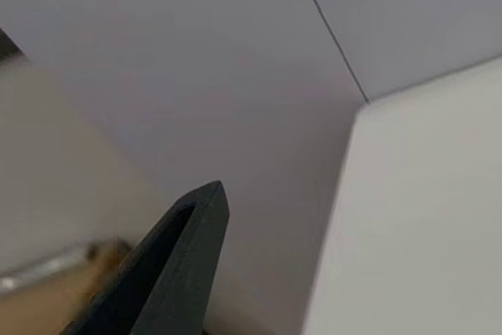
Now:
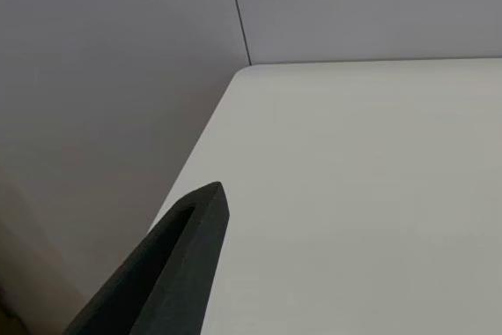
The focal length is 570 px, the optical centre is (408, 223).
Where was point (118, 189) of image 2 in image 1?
[286, 240]
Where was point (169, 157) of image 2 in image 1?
[319, 201]
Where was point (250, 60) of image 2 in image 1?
[365, 95]
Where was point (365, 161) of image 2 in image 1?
[489, 163]
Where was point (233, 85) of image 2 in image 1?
[356, 129]
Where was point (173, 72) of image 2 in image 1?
[303, 128]
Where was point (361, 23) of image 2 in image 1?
[455, 30]
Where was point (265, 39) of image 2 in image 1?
[373, 74]
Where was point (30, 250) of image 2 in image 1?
[231, 308]
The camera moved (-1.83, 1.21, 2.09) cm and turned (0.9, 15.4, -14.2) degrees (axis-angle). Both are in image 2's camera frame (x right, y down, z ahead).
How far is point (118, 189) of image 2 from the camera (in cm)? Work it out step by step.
In image 1: (286, 240)
Lens distortion: small
Corrected for the turn = (286, 240) rotated by (-0.9, -15.4, 14.2) degrees = (111, 197)
Disparity in y = 197 - 189 = 8 px, too small to triangulate
Depth by eye ≈ 87.5 cm
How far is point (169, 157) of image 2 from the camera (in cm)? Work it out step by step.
In image 1: (319, 201)
Lens distortion: small
Corrected for the turn = (319, 201) rotated by (-0.9, -15.4, 14.2) degrees = (161, 166)
Disparity in y = 166 - 157 = 9 px, too small to triangulate
Depth by eye ≈ 83.4 cm
